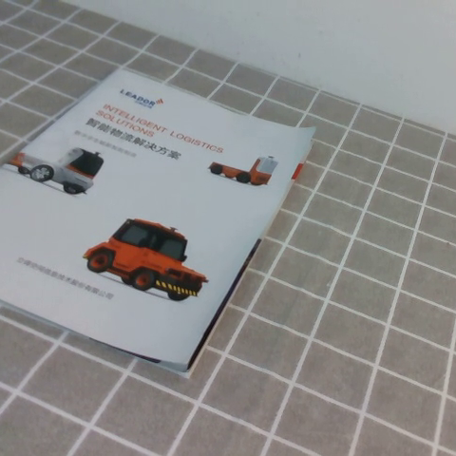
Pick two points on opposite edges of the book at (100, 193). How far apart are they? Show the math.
True size ≈ 20.3 cm
Edges: (11, 159), (253, 253)
Size in the image = √((253 − 11)² + (253 − 159)²) = 260 px
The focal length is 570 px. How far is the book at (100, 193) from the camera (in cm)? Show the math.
Distance = focal length × true size ÷ size in the image = 570 × 20.3 ÷ 260 = 44.5 cm
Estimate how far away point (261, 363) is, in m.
0.38
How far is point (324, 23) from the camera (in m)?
0.58
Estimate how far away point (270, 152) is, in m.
0.54
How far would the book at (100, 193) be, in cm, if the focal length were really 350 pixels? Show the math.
Distance = focal length × true size ÷ size in the image = 350 × 20.3 ÷ 260 = 27.3 cm
